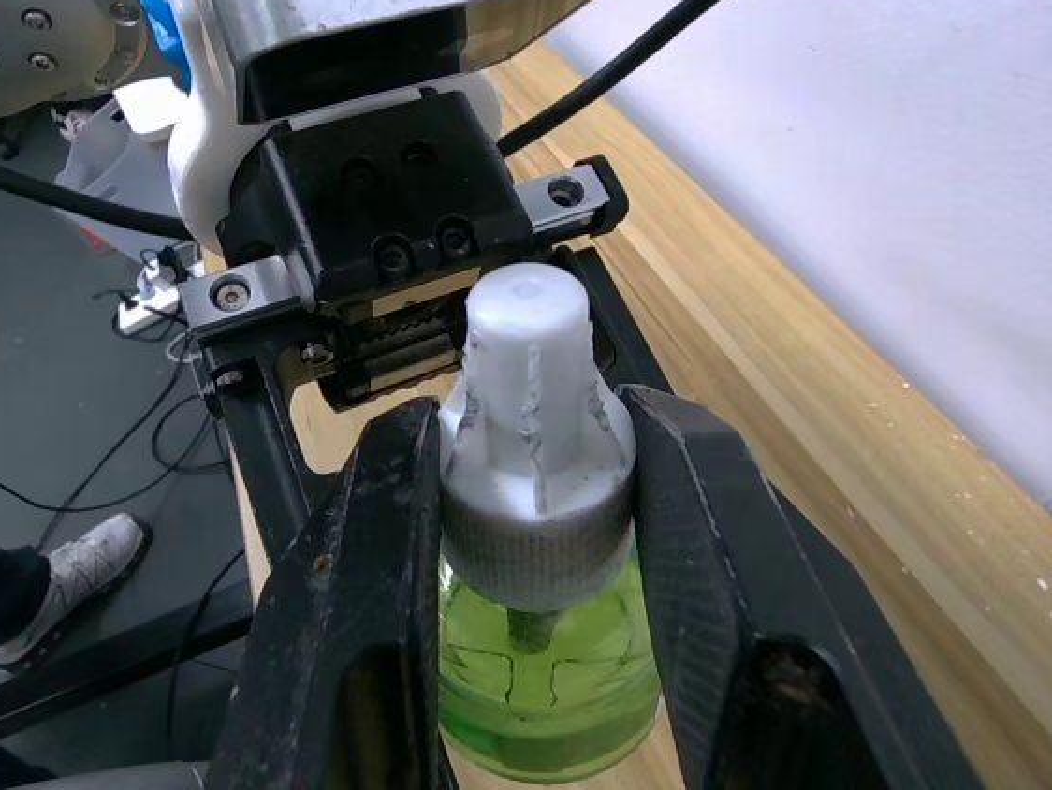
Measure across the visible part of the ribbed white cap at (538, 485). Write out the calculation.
Real size ≈ 4.4 cm
Edge pixels: (532, 262), (542, 612)
Apparent size = √((542 − 532)² + (612 − 262)²) = 350 px
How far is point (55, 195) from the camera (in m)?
0.16
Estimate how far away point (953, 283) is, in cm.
27.4
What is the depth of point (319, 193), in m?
0.12
